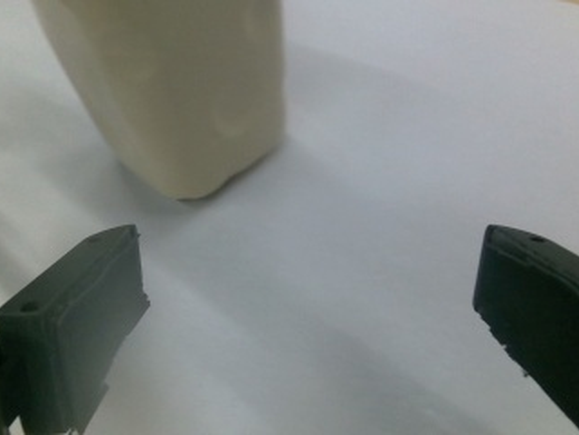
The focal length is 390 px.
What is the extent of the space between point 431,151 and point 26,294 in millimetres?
192

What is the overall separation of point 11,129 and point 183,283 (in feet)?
0.555

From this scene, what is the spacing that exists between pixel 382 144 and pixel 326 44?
0.107 m

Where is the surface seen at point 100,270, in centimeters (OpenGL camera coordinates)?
(-3.7, -1.0, -7.5)

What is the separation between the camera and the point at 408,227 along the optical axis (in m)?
0.179

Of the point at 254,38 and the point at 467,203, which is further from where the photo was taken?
the point at 467,203

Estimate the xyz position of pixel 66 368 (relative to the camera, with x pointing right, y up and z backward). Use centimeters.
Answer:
(-3.6, -2.4, -6.2)

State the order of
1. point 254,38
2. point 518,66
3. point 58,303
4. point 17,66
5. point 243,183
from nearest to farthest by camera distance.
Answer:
point 58,303 → point 254,38 → point 243,183 → point 518,66 → point 17,66

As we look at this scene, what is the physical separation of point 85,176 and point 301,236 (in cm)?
12.4

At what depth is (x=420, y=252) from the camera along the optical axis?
0.171 m

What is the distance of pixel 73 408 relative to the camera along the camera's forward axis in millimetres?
64

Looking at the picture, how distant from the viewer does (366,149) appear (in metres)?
0.211

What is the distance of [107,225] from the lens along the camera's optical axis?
0.187 metres

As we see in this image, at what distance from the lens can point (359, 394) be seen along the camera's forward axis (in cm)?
13.7

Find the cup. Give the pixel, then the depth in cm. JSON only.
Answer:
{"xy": [169, 82], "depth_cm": 13.5}

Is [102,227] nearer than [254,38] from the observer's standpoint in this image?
No

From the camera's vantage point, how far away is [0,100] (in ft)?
0.848

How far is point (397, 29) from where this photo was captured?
285mm
